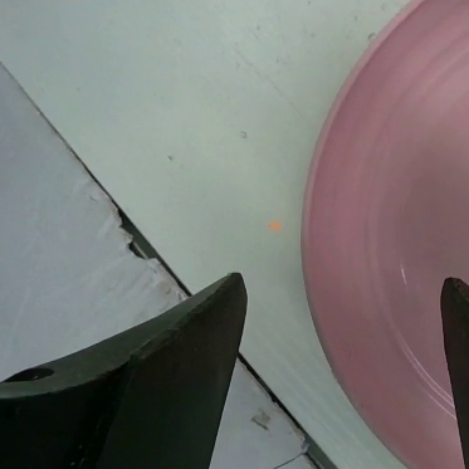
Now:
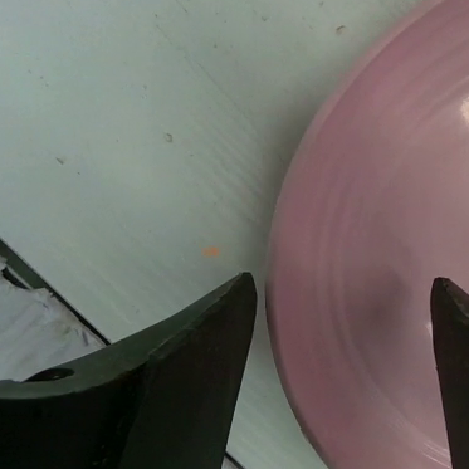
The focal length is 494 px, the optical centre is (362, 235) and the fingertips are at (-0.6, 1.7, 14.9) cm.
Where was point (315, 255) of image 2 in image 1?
[350, 224]
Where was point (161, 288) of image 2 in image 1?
[235, 257]
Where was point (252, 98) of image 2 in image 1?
[304, 97]
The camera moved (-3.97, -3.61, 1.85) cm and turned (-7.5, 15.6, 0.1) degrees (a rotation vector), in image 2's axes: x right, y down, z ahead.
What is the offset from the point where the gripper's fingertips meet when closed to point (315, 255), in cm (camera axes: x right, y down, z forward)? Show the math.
Same point in image 1: (350, 224)
Lens distortion: small
With the camera's turn undone = (350, 224) rotated by (7.5, -15.6, -0.1) degrees = (210, 156)
Shift in x = 210 - 315 = -105 px
Pixels from centre = 210 - 362 = -152 px
Depth = (focal length * move right - pixels from centre * move ahead) / shift = (494 * (-3.97) - (-152) * 1.85) / (-105) = (-1961.18 - (-281.2)) / (-105) = -1679.98 / (-105) = 16.0 cm
Right of the camera = (x - centre x) * depth / focal length = (315 - 362) * 16.0 / 494 = -1.5 cm
Down from the camera = (y - centre y) * depth / focal length = (255 - 235) * 16.0 / 494 = 0.6 cm
Offset = (right, down, depth) - fingertips = (-1.5, 0.6, 16.0) - (-0.6, 1.7, 14.9) = (-0.9, -1.1, 1.1) cm
Between the fingers? maybe
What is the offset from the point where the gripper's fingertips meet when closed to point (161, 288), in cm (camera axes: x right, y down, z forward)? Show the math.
Same point in image 1: (235, 257)
Lens distortion: small
With the camera's turn undone = (235, 257) rotated by (7.5, -15.6, -0.1) degrees = (76, 191)
Shift in y = 191 - 288 = -97 px
Pixels from centre = 191 - 235 = -44 px
Depth = (focal length * move down - pixels from centre * move ahead) / shift = (494 * (-3.61) - (-44) * 1.85) / (-97) = (-1783.34 - (-81.4)) / (-97) = -1701.94 / (-97) = 17.5 cm
Right of the camera = (x - centre x) * depth / focal length = (161 - 362) * 17.5 / 494 = -7.1 cm
Down from the camera = (y - centre y) * depth / focal length = (288 - 235) * 17.5 / 494 = 1.9 cm
Offset = (right, down, depth) - fingertips = (-7.1, 1.9, 17.5) - (-0.6, 1.7, 14.9) = (-6.5, 0.2, 2.6) cm
Between the fingers? no
